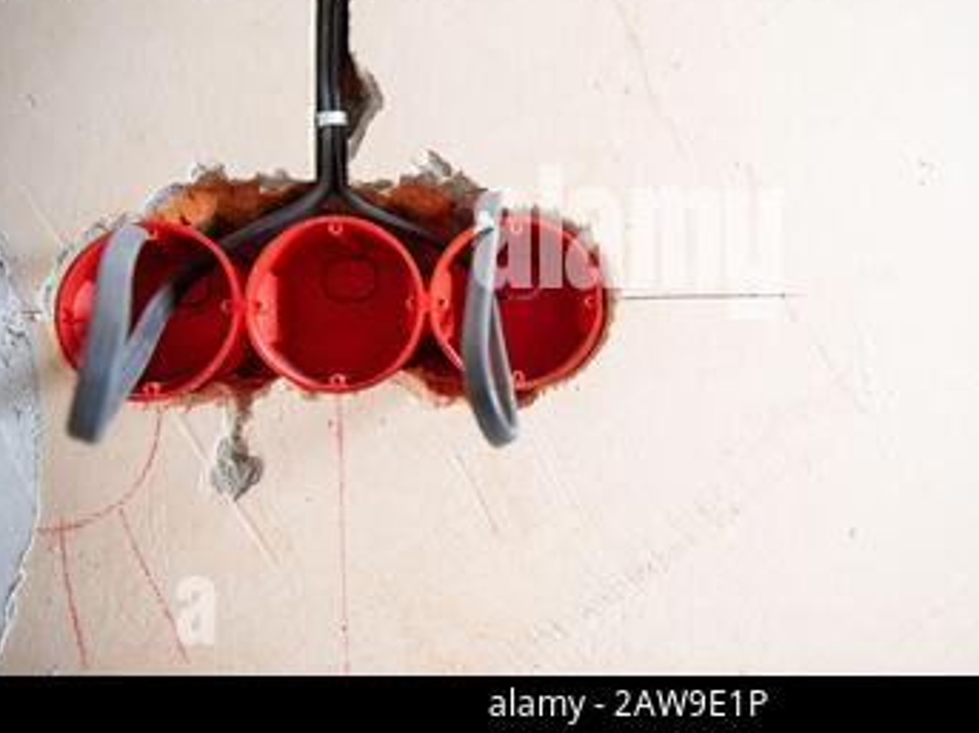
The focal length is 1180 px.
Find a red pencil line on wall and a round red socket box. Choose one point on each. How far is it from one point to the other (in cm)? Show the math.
Red pencil line on wall: at (343, 537), depth ≈ 45.5 cm
Round red socket box: at (189, 323), depth ≈ 44.5 cm
Difference in the image plane ≈ 10.0 cm
Depth difference = 45.5 − 44.5 = 1.0 cm
Straight-line distance = √(difference in the image plane² + depth difference²) = √(10.0² + 1.0²) = 10.0 cm
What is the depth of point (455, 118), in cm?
45.6
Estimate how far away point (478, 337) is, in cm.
39.3
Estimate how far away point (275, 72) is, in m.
0.455
